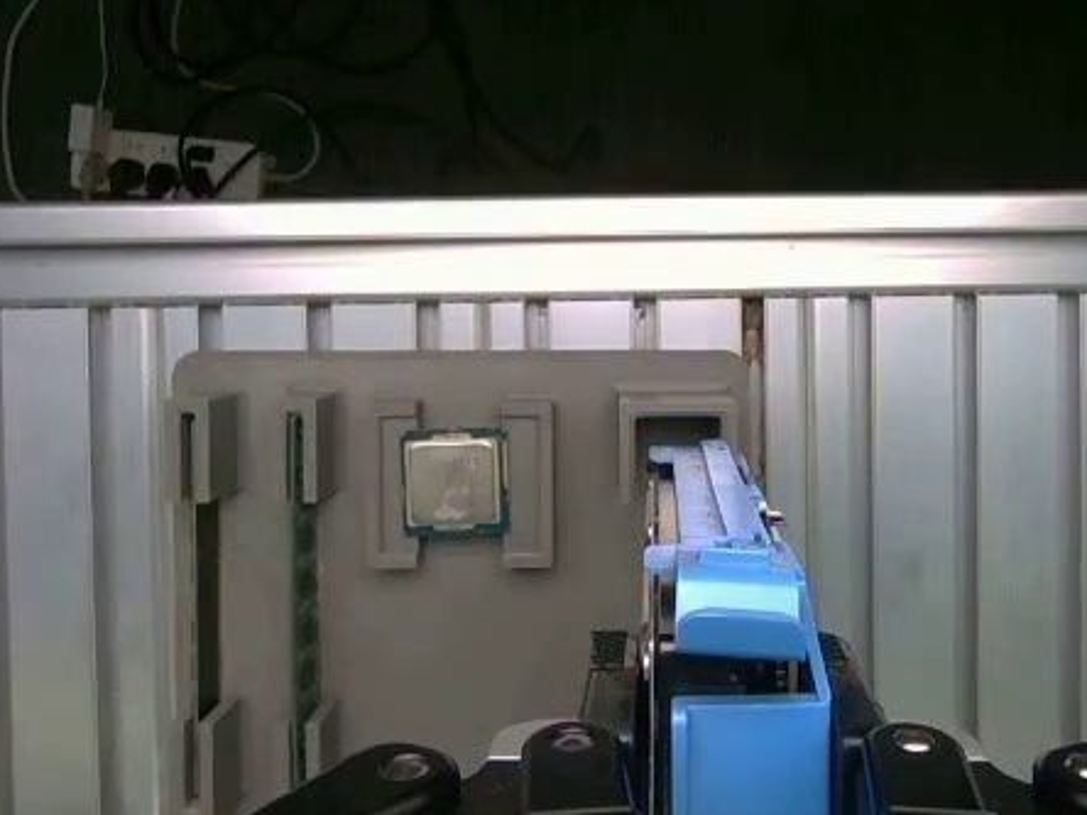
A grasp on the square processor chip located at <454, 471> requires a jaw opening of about 0.035m.
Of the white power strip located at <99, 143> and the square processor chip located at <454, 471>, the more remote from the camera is the white power strip.
